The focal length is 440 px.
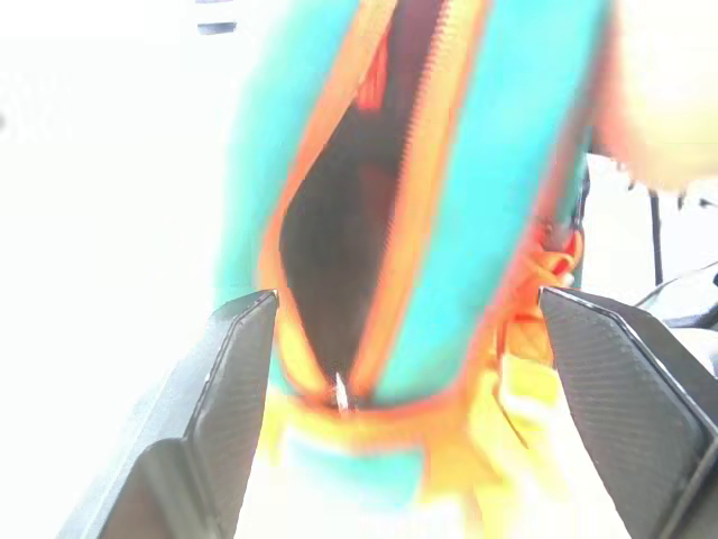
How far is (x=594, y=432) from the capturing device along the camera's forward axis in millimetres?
84

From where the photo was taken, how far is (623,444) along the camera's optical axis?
0.074 meters

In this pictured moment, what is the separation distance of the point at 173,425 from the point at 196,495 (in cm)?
1.2

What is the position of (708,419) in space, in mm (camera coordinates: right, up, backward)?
(47, -20, -58)

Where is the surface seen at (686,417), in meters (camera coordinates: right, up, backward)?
(0.045, -0.020, -0.061)

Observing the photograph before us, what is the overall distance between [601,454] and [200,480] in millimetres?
70

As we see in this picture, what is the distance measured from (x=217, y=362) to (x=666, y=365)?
0.228 feet

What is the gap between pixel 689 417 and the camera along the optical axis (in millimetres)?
60

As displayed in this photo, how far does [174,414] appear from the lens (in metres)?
0.061

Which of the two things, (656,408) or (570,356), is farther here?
(570,356)

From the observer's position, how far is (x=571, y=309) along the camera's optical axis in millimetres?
91

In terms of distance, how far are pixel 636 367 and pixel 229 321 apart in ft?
0.227

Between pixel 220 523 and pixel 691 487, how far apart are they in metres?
0.068

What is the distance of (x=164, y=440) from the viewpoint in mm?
58

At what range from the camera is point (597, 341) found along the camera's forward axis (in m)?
0.082

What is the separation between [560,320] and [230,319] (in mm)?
69

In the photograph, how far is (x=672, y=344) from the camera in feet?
0.237

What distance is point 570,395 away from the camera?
0.095 metres

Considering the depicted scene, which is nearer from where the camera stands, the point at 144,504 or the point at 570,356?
the point at 144,504

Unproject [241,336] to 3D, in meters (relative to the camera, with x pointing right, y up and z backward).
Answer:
(-0.021, -0.012, -0.079)
